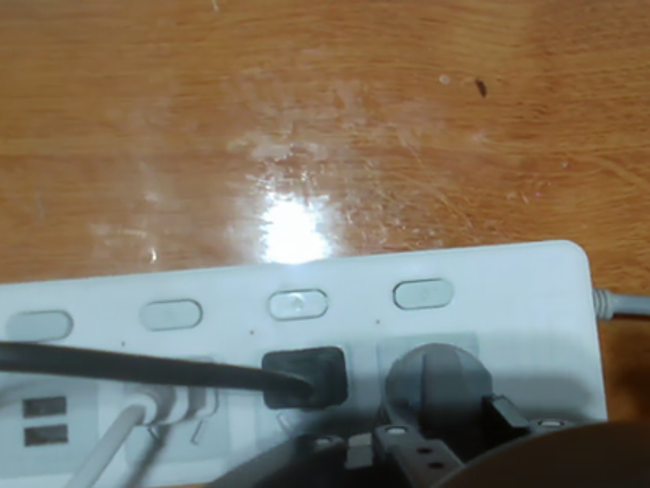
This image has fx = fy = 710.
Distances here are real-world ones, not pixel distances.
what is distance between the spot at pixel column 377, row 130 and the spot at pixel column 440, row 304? About 7.7 centimeters.
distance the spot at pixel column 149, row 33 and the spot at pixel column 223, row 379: About 17.5 centimeters.
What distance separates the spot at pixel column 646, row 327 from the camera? About 26.9 centimeters.
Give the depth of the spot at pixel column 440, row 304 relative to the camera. About 23.6 centimeters.
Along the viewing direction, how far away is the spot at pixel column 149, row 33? About 27.8 centimeters.
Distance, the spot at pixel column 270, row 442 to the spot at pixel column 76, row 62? About 16.2 centimeters.
